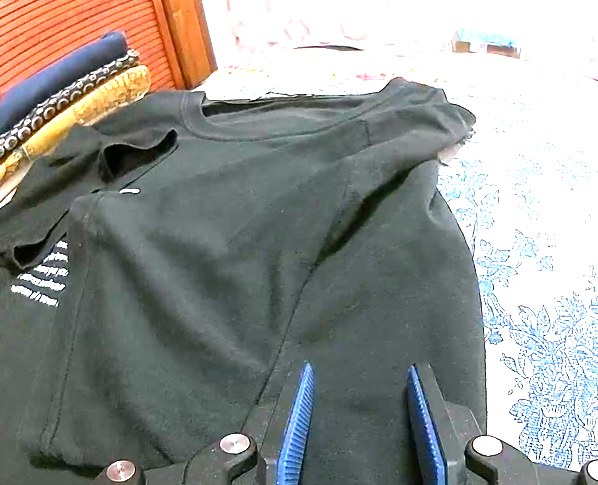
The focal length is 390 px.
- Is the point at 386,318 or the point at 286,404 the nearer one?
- The point at 286,404
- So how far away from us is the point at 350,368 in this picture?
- 122 millimeters
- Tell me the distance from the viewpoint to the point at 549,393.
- 103 millimeters
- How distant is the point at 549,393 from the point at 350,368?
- 71 millimeters
